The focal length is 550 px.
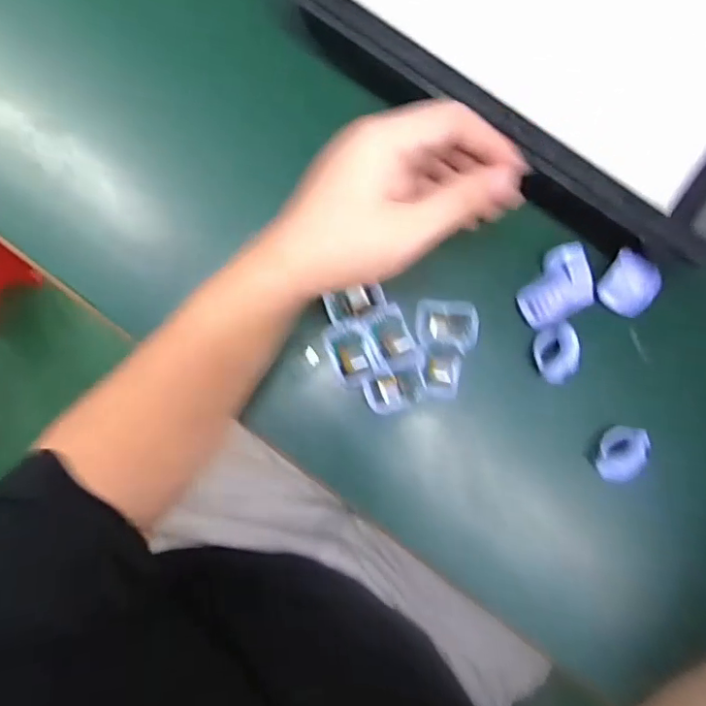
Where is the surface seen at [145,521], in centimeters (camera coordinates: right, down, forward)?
(-13.9, 11.3, 37.1)

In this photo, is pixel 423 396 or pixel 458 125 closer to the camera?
pixel 458 125

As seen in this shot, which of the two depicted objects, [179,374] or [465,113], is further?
[179,374]

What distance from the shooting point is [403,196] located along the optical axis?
305 mm

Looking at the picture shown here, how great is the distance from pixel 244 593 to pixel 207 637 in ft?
0.135

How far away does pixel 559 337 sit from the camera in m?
0.397

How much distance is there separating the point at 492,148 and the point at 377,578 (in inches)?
15.63

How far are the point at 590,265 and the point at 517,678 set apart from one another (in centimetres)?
40.4

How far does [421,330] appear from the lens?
1.323 feet

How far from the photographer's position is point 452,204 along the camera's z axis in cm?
29.6

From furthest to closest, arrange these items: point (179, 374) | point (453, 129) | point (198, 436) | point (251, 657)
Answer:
1. point (251, 657)
2. point (198, 436)
3. point (179, 374)
4. point (453, 129)

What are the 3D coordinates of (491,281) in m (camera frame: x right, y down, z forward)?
(0.122, -0.063, 0.488)

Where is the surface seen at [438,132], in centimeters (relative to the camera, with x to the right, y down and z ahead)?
(4.5, -11.5, 28.9)

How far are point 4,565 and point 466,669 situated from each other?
417mm

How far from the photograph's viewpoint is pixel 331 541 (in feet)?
1.700

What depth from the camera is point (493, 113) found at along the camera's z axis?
1.156 feet

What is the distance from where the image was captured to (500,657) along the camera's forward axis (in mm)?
545

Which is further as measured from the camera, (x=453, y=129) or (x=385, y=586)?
(x=385, y=586)

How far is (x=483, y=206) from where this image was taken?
30.7 centimetres

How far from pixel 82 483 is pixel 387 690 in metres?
0.317

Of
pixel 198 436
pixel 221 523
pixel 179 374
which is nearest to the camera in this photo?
pixel 179 374

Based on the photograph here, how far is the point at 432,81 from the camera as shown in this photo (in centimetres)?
36.0

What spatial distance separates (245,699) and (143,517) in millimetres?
174
